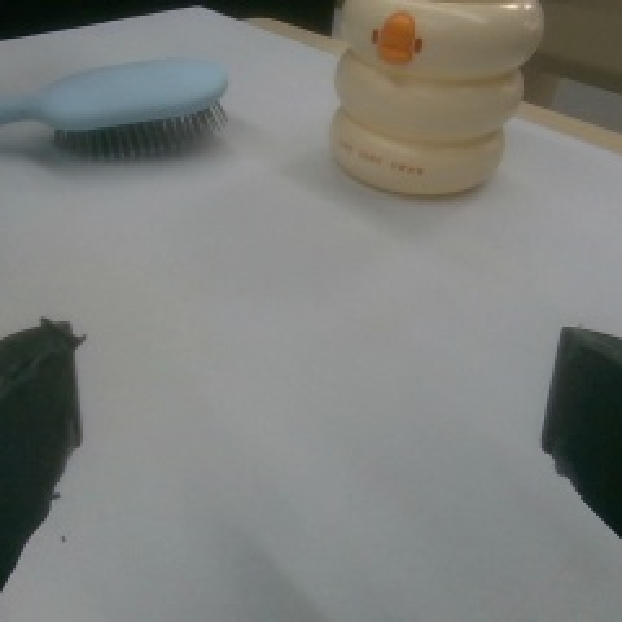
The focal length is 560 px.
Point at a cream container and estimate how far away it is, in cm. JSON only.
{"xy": [428, 79], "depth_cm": 27.8}
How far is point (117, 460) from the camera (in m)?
0.186
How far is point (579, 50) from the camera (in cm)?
152.7
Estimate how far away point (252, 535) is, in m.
0.168
